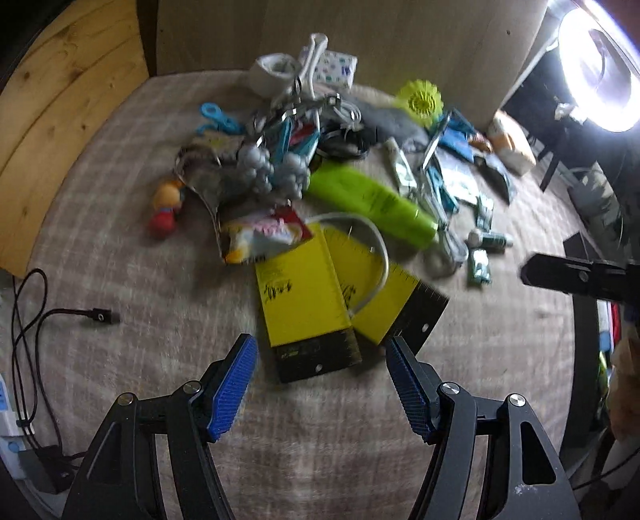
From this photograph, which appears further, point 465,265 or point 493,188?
point 493,188

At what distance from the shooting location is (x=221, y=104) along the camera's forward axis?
233 mm

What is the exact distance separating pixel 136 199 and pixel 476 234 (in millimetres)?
332

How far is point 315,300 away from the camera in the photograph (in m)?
0.159

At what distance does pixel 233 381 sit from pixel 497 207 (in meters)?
0.343

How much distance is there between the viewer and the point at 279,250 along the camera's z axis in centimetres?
16.1

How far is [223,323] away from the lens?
15.6 centimetres

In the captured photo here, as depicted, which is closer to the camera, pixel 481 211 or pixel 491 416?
pixel 491 416

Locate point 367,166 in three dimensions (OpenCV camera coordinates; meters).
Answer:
(0.047, -0.103, 0.231)

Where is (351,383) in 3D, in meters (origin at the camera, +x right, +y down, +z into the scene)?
(0.021, 0.079, 0.158)

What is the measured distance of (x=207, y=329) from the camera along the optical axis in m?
0.152

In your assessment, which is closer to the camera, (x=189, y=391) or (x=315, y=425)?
(x=189, y=391)

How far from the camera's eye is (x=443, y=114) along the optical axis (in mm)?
267

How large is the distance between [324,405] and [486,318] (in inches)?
6.69

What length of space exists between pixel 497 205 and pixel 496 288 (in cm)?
12.8

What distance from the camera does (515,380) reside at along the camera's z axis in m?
0.177

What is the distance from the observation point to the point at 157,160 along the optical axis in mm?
189

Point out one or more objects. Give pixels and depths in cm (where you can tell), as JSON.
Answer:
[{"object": "small doll", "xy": [166, 208], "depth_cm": 16.0}, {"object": "lime green bottle", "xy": [368, 200], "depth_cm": 19.7}, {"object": "ring light", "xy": [596, 68]}, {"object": "snack packet", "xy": [260, 236], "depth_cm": 15.4}, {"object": "power strip", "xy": [6, 404]}]
